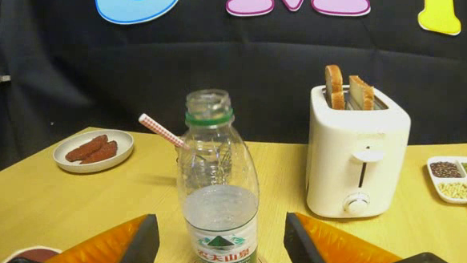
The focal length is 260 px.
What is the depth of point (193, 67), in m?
0.643
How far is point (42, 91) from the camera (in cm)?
80.3
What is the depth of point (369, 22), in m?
0.502
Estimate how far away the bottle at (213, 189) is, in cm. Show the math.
Actual size ~ 5.0 cm
Edges: (178, 194), (257, 183)
Size in pixels = sqrt((257 - 178)**2 + (194 - 183)**2) = 80 px
Distance = focal length * actual size / size in pixels = 260 * 5.0 / 80 = 16.2 cm
